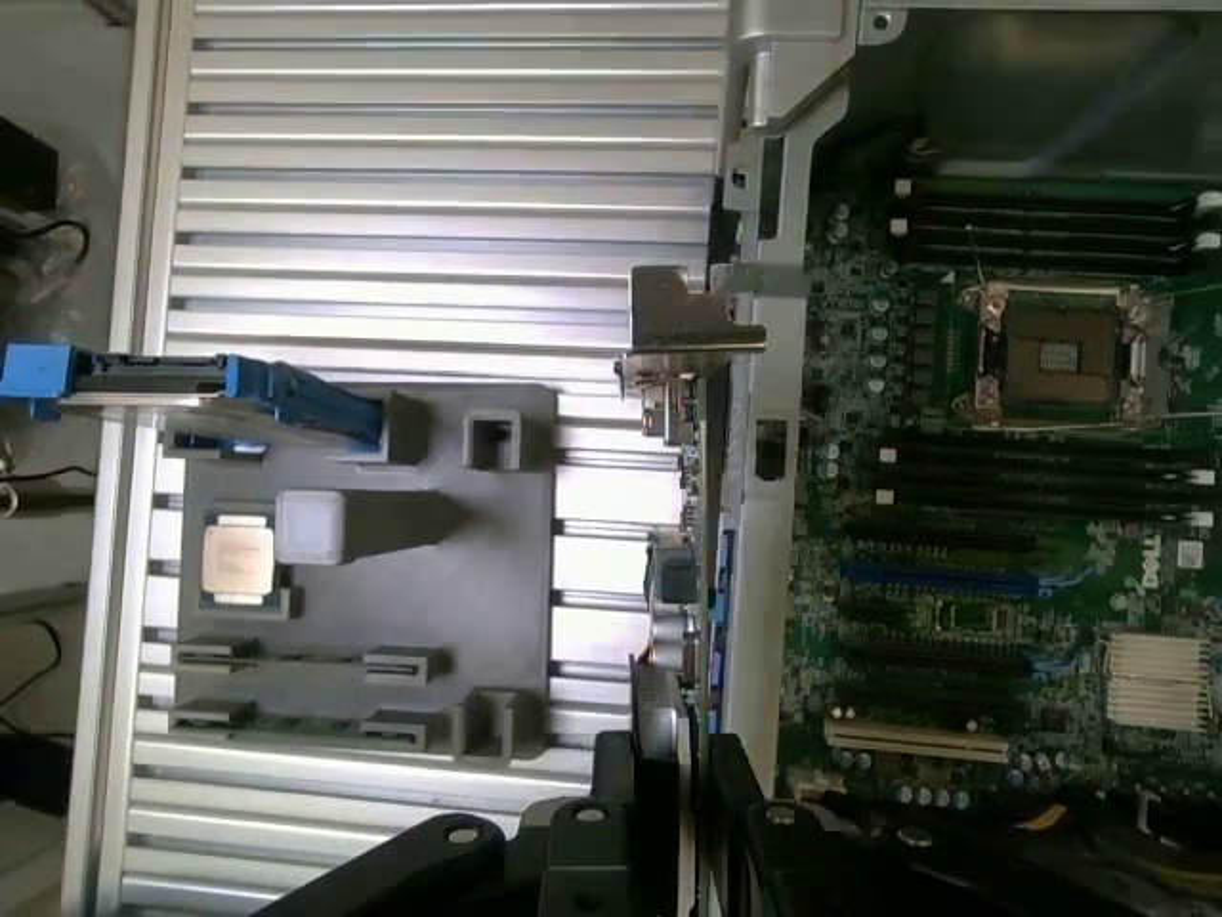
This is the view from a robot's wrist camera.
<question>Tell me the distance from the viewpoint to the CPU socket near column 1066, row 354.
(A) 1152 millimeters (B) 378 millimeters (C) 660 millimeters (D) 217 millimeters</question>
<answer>B</answer>
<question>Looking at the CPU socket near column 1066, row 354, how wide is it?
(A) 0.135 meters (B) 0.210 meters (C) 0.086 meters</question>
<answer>C</answer>
